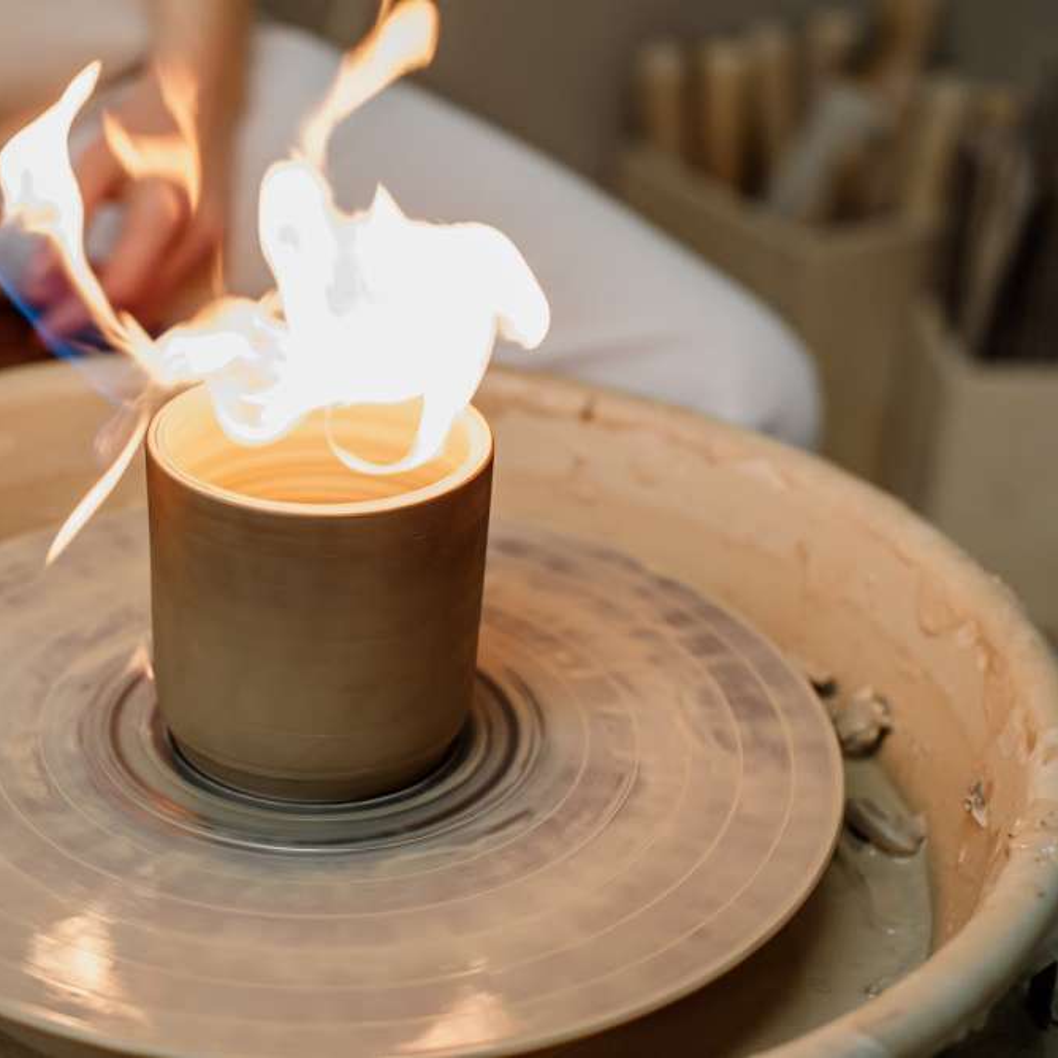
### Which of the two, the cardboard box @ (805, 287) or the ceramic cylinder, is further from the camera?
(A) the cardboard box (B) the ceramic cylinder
A

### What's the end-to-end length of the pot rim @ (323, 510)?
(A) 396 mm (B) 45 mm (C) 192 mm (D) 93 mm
D

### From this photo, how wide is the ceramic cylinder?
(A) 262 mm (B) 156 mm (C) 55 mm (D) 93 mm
D

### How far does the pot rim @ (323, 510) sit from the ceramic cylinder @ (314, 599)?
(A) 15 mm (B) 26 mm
B

